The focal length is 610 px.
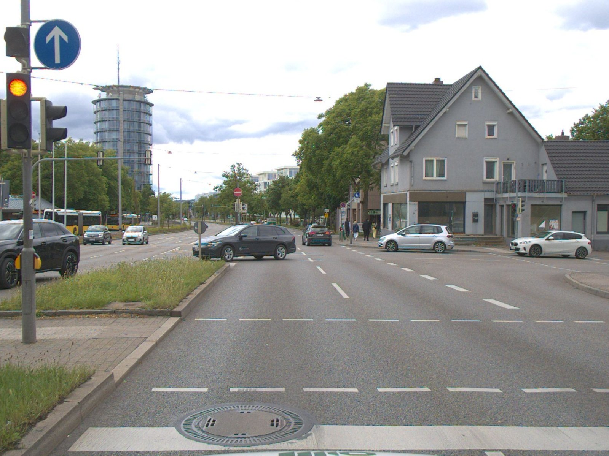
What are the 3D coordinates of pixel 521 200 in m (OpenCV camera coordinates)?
(13.09, -1.57, 37.32)

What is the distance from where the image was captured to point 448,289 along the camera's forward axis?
15047 mm

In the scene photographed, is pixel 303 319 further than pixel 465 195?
No

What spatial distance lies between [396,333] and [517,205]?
30865 millimetres

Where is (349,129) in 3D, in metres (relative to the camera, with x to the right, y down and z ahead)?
(4.44, -9.28, 60.28)

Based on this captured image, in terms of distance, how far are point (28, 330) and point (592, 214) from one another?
3921 cm

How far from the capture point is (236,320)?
9.80 metres

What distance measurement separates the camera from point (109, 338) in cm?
798

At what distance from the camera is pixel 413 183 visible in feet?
144

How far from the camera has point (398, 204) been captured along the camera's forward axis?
48199mm

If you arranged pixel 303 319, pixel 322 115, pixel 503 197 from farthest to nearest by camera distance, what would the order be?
pixel 322 115
pixel 503 197
pixel 303 319

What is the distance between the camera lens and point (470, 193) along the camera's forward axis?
44.2 meters

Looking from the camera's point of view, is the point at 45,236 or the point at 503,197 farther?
the point at 503,197

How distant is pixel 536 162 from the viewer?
146 ft

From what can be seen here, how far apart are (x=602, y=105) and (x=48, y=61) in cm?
5294

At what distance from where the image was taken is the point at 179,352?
290 inches

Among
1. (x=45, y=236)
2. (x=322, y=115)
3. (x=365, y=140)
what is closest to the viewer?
(x=45, y=236)

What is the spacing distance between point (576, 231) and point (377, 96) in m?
30.4

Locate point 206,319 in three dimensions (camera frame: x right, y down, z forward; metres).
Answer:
(-1.56, 1.40, 9.77)

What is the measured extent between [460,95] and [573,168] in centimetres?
896

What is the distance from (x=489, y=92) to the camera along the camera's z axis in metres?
44.1

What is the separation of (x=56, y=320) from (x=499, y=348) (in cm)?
650

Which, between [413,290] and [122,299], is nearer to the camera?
[122,299]
